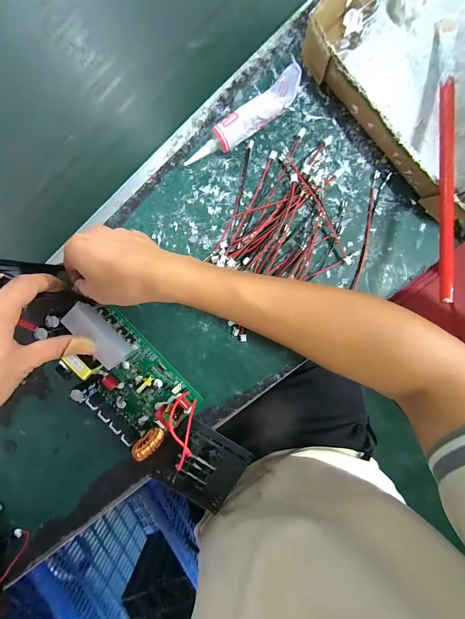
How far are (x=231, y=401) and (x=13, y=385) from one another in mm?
214

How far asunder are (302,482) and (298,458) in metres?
0.04

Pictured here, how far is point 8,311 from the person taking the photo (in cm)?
20.3

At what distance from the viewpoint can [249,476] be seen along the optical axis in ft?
1.31

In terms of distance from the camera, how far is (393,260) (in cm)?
28.1

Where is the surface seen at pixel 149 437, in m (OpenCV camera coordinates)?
(-0.094, 0.146, 0.294)

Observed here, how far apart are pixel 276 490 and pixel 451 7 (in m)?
0.56

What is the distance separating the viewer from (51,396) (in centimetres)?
33.3

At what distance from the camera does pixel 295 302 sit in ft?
0.64

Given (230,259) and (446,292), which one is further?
(230,259)

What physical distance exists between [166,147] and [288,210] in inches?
5.98

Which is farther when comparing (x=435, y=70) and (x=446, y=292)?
(x=435, y=70)

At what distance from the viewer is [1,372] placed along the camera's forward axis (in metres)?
0.19

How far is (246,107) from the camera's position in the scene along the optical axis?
25.2 cm

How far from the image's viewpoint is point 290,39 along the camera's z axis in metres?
0.26

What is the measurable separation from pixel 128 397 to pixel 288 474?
246 mm

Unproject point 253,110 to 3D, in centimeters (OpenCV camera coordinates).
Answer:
(2.1, -19.3, 25.1)

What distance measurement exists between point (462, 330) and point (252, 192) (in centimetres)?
88.1

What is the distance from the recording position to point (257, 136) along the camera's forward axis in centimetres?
27.3

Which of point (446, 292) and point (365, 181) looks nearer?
point (446, 292)

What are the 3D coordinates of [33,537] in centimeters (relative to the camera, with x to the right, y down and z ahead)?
(-27.9, 32.1, 36.4)
